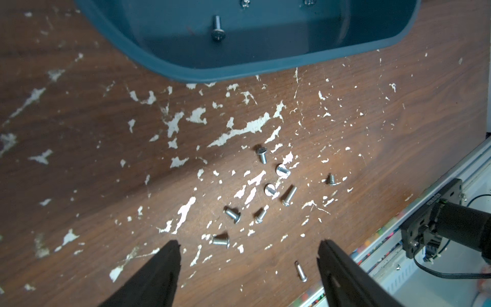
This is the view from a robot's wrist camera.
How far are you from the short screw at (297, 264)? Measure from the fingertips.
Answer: 15.8 cm.
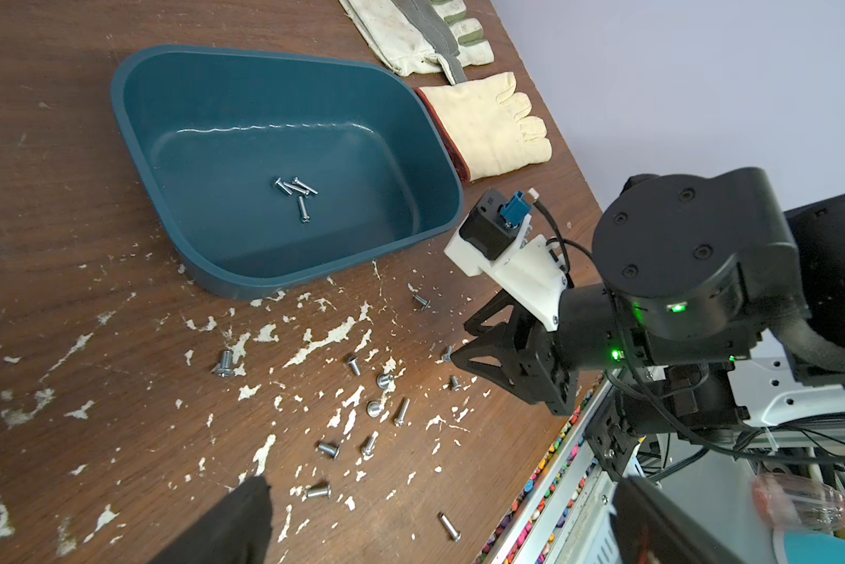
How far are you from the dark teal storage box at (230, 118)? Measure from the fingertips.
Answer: 32.1 cm.
